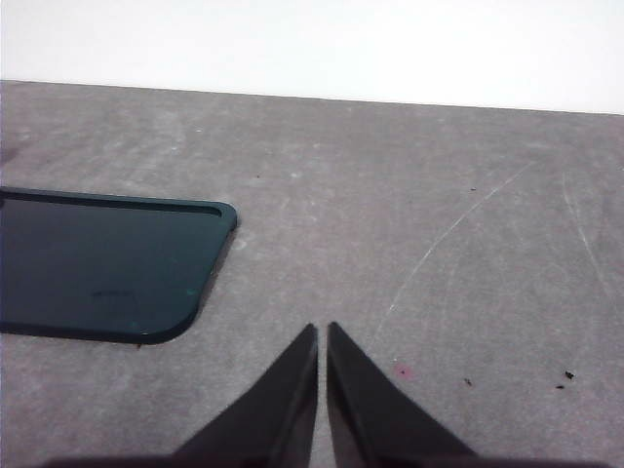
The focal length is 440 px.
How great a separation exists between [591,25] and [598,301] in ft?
1.597

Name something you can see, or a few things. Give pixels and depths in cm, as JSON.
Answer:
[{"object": "dark tray", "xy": [98, 268], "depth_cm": 32.3}]

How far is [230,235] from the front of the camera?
37.1cm

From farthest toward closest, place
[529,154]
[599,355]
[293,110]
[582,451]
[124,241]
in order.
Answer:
[293,110] > [529,154] > [124,241] > [599,355] > [582,451]

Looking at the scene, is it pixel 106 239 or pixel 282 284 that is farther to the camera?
pixel 106 239

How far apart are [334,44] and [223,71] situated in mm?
177

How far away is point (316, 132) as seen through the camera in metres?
0.582

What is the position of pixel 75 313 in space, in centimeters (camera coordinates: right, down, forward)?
(-15.6, 5.2, 28.3)

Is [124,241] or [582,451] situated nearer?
[582,451]

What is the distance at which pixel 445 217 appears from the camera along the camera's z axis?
0.409 meters

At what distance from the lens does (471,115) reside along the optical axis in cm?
66.3

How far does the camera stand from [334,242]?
1.209 ft

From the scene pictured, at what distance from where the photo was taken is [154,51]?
67.7 cm

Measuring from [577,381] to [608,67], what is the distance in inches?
22.65

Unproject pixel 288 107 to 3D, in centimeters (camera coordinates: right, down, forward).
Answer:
(-4.8, -18.8, 66.0)

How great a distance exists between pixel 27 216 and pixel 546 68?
68.4 centimetres

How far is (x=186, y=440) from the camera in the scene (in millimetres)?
218

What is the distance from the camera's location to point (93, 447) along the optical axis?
21.3cm
